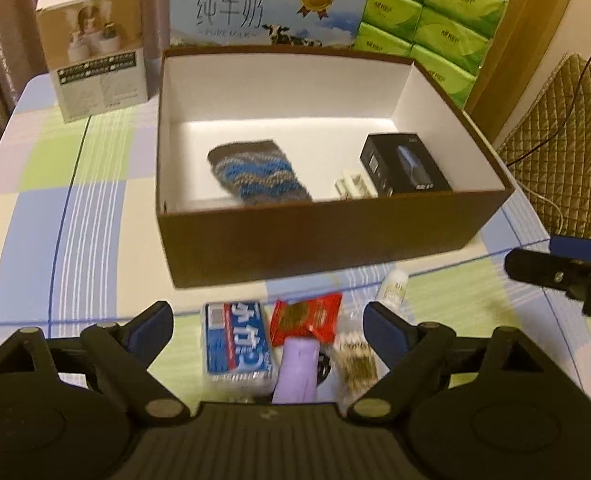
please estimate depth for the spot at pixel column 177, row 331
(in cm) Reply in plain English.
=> Depth: 30.6 cm.
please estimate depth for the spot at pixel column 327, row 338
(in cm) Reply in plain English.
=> Depth: 28.7 cm.
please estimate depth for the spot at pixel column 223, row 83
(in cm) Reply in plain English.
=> Depth: 41.0 cm.
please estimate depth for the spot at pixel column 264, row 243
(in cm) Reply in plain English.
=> Depth: 28.8 cm.
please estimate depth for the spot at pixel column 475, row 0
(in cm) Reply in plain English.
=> Depth: 41.8 cm.
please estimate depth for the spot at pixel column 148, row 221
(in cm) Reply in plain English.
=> Depth: 36.0 cm.
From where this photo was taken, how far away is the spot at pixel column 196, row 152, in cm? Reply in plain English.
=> Roughly 42.3 cm.
